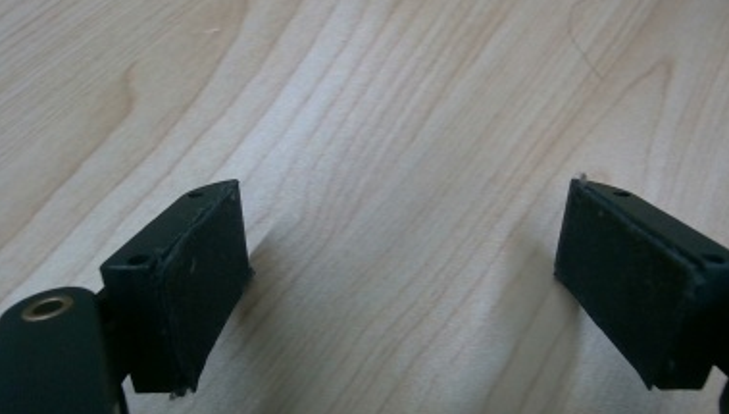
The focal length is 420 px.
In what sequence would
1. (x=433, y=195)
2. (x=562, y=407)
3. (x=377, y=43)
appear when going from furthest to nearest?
(x=377, y=43), (x=433, y=195), (x=562, y=407)

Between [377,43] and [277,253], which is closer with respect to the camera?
[277,253]

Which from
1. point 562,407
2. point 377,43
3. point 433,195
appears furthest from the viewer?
point 377,43

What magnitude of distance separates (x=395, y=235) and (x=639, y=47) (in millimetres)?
100

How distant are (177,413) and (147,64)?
0.10 m

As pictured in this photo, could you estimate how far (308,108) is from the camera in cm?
12.2

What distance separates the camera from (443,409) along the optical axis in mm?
89

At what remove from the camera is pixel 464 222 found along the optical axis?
107mm

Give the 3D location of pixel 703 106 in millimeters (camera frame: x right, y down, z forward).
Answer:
(99, -29, 120)

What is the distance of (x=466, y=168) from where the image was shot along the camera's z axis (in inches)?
4.45

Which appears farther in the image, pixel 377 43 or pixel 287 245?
pixel 377 43

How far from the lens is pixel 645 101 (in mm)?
121

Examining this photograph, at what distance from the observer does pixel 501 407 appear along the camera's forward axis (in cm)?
8.9

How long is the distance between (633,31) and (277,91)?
114 mm

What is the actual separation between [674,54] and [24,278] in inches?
7.60

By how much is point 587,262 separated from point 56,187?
0.435ft

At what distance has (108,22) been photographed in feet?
0.46

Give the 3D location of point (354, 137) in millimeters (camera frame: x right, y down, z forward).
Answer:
(-3, -19, 118)

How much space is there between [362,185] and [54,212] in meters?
0.08

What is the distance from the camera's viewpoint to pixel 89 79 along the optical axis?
129mm

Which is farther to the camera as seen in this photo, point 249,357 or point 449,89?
point 449,89

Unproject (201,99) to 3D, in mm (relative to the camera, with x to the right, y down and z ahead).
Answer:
(-48, -32, 125)

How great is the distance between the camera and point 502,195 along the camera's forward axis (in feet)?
0.36
